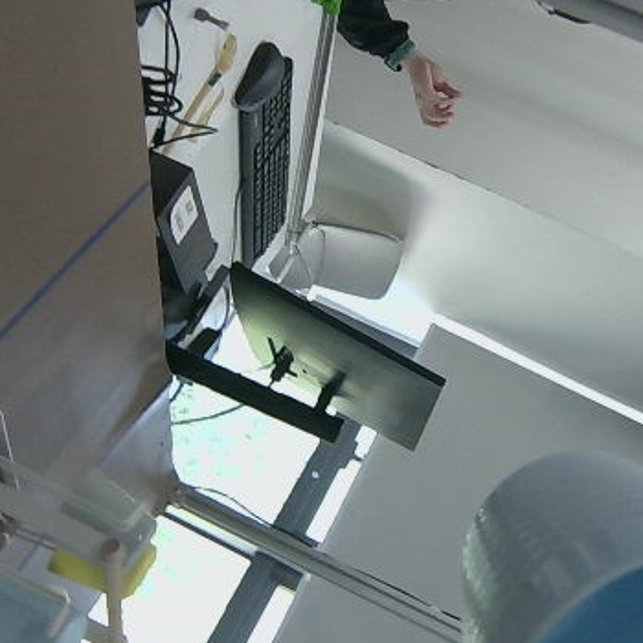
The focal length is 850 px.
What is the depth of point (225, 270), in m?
1.346
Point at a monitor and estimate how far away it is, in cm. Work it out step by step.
Location: (373, 386)
Opposite edges: (235, 309), (427, 419)
Size in the image = sqrt((427 - 235)^2 + (419 - 309)^2) = 221 px
Physical size ≈ 31.8 cm
Depth = focal length * physical size / size in the image = 850 * 31.8 / 221 = 122.3 cm
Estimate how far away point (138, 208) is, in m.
0.850
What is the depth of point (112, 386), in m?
0.994
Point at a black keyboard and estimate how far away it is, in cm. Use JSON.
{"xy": [263, 125], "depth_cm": 133.9}
